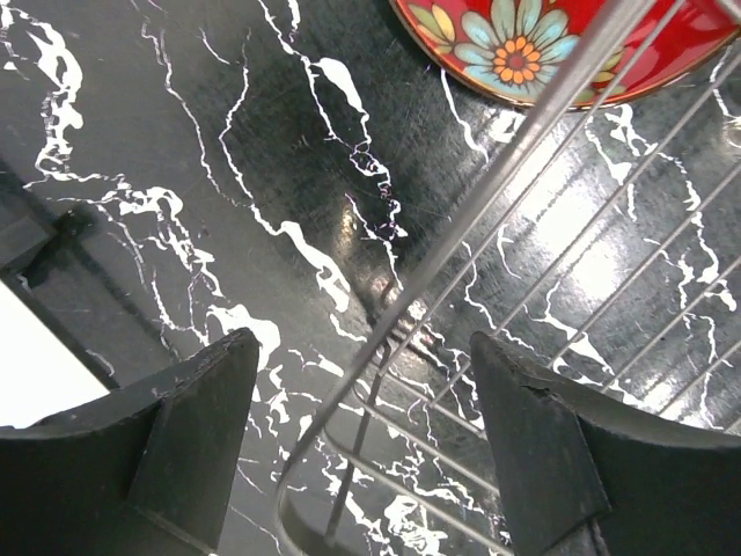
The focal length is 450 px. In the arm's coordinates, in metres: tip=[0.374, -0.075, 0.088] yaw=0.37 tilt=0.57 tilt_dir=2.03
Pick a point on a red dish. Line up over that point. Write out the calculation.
Red dish: at (505, 46)
Spot straight below the gripper: (377, 276)
Offset right in the image ≈ 0.049 m
Offset up in the image ≈ 0.099 m
Image right, in the arm's axes = (cos(yaw), sin(yaw)) = (cos(0.37), sin(0.37)) = (0.932, 0.362)
Image up, in the arm's axes = (-sin(yaw), cos(yaw)) = (-0.362, 0.932)
Move = offset right * image right + offset up * image up = 0.049 * (0.932, 0.362) + 0.099 * (-0.362, 0.932) = (0.010, 0.110) m
New position = tip + move = (0.374, -0.075) + (0.010, 0.110) = (0.384, 0.035) m
Distance to move = sqrt(0.010^2 + 0.110^2) = 0.110 m
Already lined up (within 0.02 m)? 0.110 >= 0.02, so no
